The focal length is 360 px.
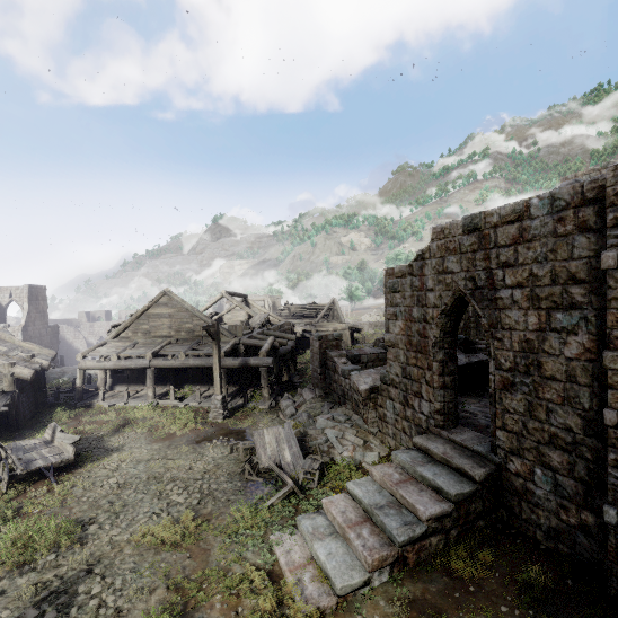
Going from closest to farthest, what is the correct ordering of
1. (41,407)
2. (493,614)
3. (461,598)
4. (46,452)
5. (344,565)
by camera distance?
(493,614), (461,598), (344,565), (46,452), (41,407)

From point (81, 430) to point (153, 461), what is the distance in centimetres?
608

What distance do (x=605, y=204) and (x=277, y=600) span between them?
378 inches

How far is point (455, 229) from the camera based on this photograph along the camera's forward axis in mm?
9581

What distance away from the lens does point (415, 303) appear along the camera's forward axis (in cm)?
1126

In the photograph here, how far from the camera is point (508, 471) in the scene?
8.37 meters

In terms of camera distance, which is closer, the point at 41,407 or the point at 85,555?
the point at 85,555

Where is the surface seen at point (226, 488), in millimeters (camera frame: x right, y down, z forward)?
(-2580, 5614, 11183)

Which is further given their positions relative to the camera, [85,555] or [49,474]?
[49,474]

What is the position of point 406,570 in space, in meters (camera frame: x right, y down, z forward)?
(2.07, 5.56, 7.61)

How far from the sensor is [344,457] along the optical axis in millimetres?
12862

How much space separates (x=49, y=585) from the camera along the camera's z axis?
24.9 feet

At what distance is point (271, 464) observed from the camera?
11366mm

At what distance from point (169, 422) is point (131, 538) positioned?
856 cm

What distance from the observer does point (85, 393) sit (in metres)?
22.9

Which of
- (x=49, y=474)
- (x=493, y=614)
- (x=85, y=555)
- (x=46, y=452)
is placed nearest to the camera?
(x=493, y=614)

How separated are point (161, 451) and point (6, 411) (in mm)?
7925

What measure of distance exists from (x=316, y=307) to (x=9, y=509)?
41.1m

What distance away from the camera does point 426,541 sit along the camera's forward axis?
7801 mm

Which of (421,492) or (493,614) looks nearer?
(493,614)

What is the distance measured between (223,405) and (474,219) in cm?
1375

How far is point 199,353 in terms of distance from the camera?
20.3 meters

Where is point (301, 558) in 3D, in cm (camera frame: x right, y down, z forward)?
(-17, 563, 807)
